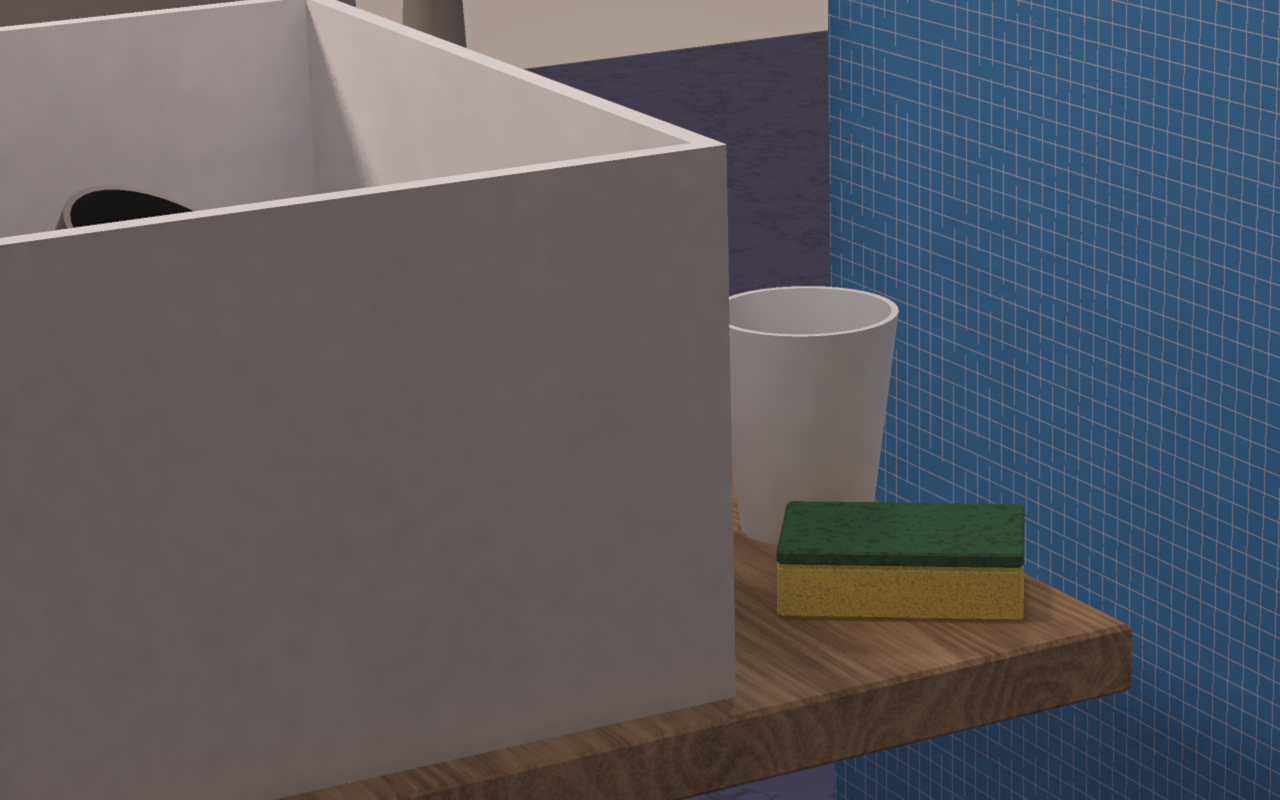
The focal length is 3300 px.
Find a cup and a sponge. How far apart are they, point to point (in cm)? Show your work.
Cup: at (806, 398), depth: about 142.6 cm
Sponge: at (901, 561), depth: about 135.5 cm
Offset in the image plane: about 7.6 cm
Depth offset = 142.6 - 135.5 = 7.1 cm
Straight-line distance = sqrt(offset in the image plane^2 + depth offset^2) = sqrt(7.6^2 + 7.1^2) = 10.4 cm
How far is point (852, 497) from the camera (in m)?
1.452
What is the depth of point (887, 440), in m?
2.191
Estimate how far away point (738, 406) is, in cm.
144.3
